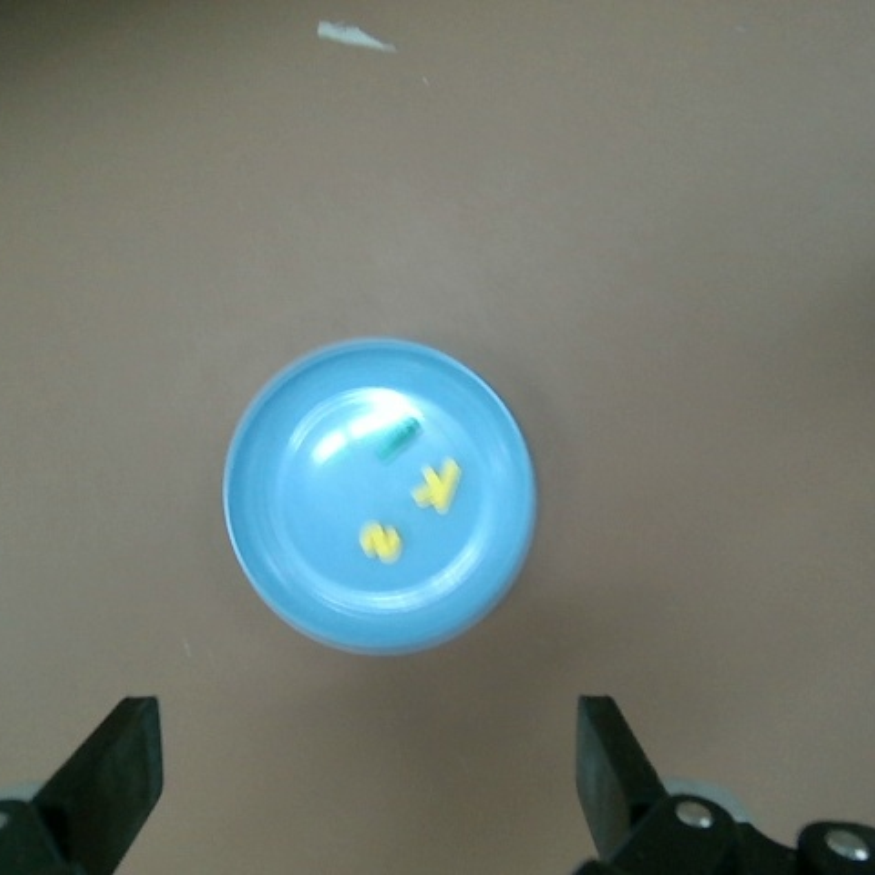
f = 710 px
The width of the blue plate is 19.4 cm.
